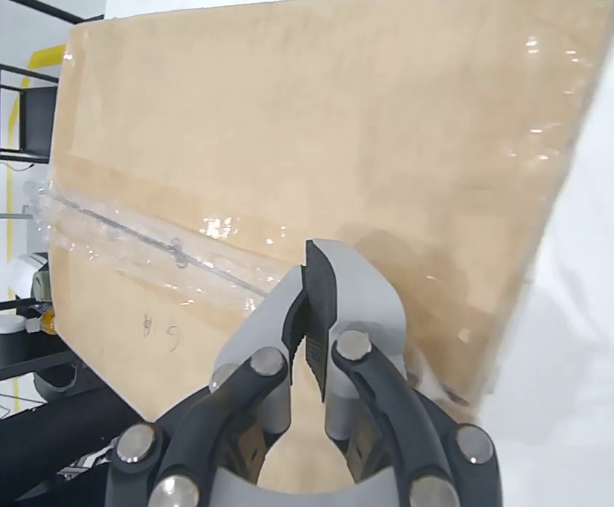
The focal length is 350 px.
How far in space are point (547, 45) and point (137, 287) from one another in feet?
0.70

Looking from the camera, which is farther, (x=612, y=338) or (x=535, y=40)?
(x=612, y=338)

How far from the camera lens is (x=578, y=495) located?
0.761 feet

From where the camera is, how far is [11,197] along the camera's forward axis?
67.56 inches

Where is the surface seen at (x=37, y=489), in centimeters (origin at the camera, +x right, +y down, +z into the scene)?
(-53.5, 46.8, 69.1)

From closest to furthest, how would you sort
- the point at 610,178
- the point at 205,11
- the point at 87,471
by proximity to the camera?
the point at 205,11
the point at 610,178
the point at 87,471

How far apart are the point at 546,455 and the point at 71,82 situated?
0.42 m

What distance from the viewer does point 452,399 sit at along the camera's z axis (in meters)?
0.11

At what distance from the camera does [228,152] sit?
15.1 centimetres

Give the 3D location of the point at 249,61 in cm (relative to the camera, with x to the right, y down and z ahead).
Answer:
(-2.5, -8.1, 14.6)

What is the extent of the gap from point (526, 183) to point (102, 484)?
3.162 ft

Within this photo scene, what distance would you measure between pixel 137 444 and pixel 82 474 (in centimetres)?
92.6

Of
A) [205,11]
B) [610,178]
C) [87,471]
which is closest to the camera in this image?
[205,11]

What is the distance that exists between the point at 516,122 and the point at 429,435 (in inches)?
3.24

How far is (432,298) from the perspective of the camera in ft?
0.37

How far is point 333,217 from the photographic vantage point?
12.7 cm

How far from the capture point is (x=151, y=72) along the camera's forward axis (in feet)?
0.60

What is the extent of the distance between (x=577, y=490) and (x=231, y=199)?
1.008ft

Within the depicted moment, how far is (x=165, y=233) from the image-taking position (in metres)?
0.18

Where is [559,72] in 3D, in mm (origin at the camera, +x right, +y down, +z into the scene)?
(68, -48, 86)

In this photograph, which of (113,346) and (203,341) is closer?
(203,341)

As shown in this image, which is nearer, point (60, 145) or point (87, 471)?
point (60, 145)

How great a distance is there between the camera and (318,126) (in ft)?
0.41
